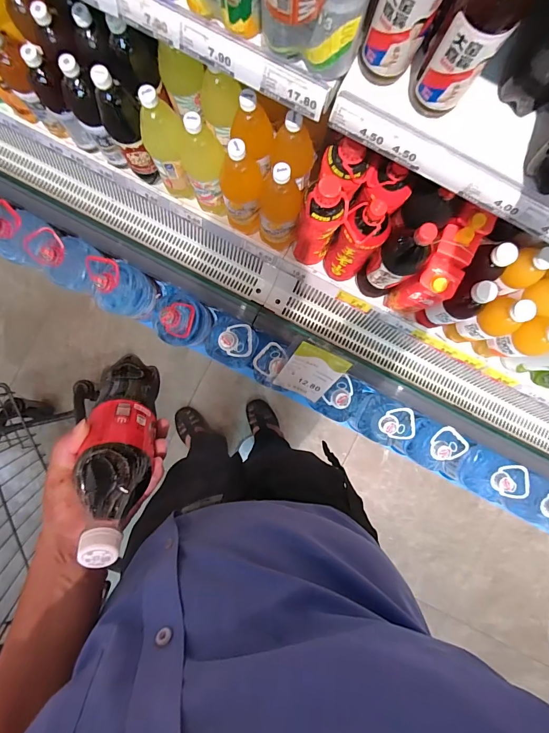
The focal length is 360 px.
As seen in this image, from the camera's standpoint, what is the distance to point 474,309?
0.723 metres

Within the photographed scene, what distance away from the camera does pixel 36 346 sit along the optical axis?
123.4 cm

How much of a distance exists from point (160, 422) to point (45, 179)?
973mm

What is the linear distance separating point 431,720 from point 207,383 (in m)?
1.146

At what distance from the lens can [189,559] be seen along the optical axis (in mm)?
306

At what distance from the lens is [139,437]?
37.1 centimetres

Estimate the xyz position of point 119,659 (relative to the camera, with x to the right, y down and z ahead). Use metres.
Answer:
(-0.106, 0.200, 0.245)

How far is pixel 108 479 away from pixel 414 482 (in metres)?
1.208

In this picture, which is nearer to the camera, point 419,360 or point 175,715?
point 175,715

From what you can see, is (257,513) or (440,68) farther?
(440,68)

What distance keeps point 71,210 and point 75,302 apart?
0.952ft

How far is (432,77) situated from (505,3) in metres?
0.092

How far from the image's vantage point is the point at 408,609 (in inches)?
12.98

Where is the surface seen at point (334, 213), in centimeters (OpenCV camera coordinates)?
(10.8, -27.4, 64.7)

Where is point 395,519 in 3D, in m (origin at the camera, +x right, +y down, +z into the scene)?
(0.431, 0.541, 1.276)

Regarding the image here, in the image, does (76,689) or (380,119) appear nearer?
(76,689)

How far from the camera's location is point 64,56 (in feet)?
2.058

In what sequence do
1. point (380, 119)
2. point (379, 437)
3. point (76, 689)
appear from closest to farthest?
point (76, 689)
point (380, 119)
point (379, 437)

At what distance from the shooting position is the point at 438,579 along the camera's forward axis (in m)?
1.259

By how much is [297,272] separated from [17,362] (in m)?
1.032

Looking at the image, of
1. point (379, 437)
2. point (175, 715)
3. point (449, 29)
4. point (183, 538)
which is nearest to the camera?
point (175, 715)

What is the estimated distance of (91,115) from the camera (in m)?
0.745

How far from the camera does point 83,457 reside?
1.102 feet
